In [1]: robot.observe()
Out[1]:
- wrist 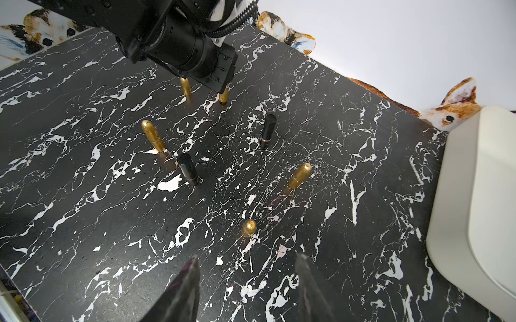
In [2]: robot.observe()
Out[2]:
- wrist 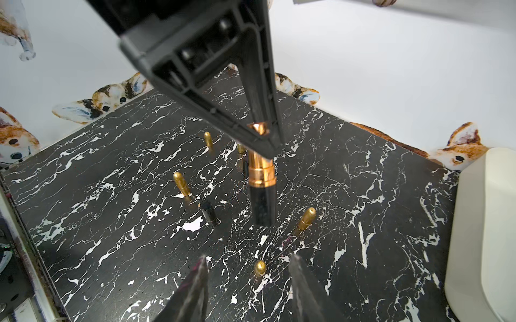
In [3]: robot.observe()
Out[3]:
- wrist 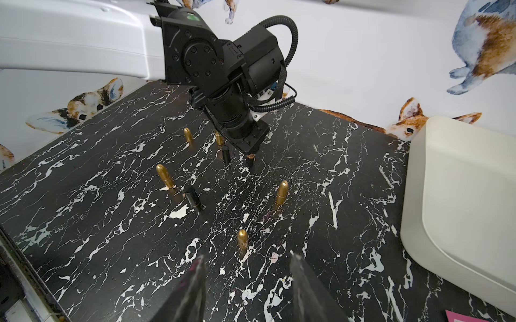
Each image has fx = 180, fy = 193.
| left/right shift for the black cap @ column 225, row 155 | Left 6.5 centimeters. |
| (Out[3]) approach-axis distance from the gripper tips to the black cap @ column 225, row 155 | 35.4 centimeters. |
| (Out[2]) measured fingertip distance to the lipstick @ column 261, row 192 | 4.0 centimeters. |
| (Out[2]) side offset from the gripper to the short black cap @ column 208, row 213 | Left 7.4 centimeters. |
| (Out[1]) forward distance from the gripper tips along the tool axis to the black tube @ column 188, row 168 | 17.2 centimeters. |
